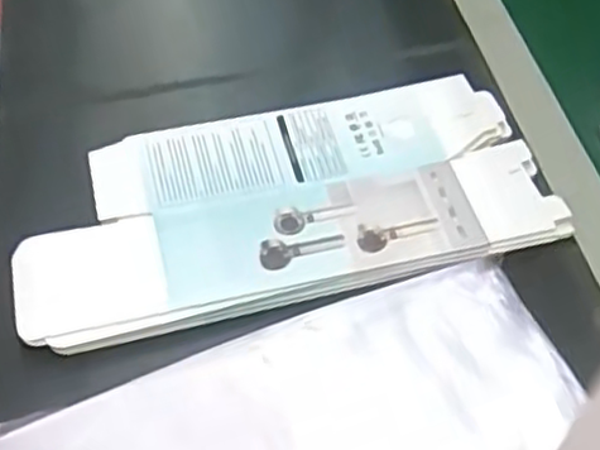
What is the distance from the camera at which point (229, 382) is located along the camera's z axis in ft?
1.177

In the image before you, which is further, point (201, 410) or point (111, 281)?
point (111, 281)

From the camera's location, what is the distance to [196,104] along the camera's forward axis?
497 millimetres

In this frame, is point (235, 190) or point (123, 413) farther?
point (235, 190)

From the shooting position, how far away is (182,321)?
393 mm

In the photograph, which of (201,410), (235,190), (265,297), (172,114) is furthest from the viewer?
(172,114)

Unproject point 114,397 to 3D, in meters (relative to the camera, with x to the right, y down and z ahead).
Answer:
(-0.082, 0.076, 0.363)

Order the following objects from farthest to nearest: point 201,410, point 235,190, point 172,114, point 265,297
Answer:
point 172,114 > point 235,190 > point 265,297 > point 201,410

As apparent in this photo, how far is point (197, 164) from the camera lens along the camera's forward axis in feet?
1.477

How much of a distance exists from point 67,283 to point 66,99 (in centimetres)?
14.8

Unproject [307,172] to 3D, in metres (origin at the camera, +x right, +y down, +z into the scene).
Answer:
(0.004, -0.029, 0.447)

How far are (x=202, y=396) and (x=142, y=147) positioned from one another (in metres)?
0.156

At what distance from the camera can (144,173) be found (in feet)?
1.447

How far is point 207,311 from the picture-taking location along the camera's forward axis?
0.395 m

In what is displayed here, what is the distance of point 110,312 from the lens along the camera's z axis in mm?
390

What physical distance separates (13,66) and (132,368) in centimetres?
23.0

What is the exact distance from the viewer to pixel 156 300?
0.396 metres

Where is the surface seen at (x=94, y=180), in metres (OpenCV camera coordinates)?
(-0.110, -0.024, 0.436)

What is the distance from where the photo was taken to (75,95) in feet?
1.644

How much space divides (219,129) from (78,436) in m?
0.188

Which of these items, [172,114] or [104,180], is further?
[172,114]

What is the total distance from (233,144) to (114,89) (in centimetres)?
9.5

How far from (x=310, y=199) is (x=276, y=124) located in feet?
0.185
